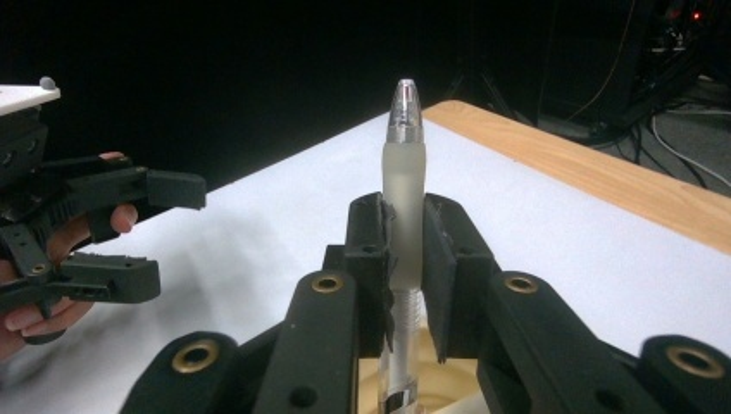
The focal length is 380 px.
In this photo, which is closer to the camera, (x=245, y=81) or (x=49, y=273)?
(x=49, y=273)

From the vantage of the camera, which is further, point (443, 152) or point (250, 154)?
point (250, 154)

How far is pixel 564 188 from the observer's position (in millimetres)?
343

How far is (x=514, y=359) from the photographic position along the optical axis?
5.9 cm

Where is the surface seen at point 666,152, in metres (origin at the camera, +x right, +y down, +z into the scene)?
(1.121, -0.200, 1.382)

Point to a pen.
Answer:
[406,181]

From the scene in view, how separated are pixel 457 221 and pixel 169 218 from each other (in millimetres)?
400

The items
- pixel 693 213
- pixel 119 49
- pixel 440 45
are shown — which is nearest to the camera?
pixel 693 213

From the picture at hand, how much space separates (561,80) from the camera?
143.1 centimetres

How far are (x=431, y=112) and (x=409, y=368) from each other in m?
0.495

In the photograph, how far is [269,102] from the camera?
0.797 metres

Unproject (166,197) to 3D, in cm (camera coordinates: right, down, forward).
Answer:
(-14.3, -0.6, 26.9)

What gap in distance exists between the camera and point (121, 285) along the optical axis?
180 mm

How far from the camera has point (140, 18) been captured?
608mm

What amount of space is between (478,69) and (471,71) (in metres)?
0.030

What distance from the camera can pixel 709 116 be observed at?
1.513 meters

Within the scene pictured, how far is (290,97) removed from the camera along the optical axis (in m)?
0.826

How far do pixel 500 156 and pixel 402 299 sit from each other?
0.347 metres
